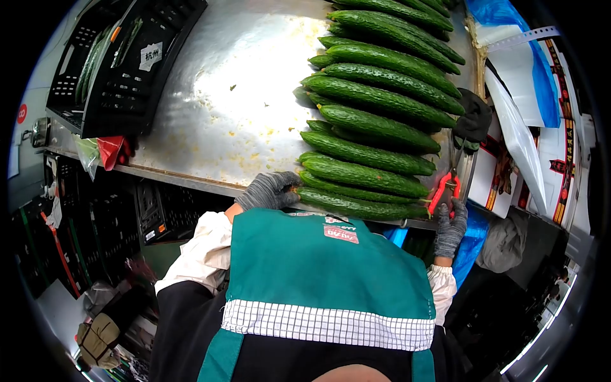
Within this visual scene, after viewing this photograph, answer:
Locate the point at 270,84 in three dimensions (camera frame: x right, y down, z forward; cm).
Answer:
(-7.2, -22.6, 35.9)

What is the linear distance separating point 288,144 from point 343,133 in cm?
11.8

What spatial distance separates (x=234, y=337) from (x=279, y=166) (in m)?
0.33

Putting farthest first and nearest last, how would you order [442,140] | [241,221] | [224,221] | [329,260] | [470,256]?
[470,256] > [442,140] > [224,221] > [241,221] > [329,260]

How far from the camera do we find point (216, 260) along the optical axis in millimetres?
279

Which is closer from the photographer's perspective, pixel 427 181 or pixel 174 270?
pixel 174 270

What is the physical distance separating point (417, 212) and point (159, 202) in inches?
32.63

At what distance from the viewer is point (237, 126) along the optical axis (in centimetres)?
38.0

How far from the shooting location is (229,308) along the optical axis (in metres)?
0.15

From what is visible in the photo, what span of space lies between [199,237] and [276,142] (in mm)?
234

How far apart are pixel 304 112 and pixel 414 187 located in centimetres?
27.2

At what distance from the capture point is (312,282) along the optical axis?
0.17 m

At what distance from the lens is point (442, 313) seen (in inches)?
11.04

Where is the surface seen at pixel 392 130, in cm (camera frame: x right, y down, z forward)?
(14.5, -10.3, 29.3)

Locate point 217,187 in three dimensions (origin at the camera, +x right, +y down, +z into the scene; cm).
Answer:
(-18.8, -1.2, 39.0)

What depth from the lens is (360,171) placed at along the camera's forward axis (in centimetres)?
33.3

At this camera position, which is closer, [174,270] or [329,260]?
[329,260]

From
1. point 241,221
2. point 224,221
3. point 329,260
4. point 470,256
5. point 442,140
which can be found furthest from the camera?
point 470,256

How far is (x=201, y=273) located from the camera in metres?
0.27

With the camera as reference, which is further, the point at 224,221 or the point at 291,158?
the point at 291,158

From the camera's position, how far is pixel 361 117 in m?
0.28

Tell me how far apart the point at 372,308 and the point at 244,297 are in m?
0.12

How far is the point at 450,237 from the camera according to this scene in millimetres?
320
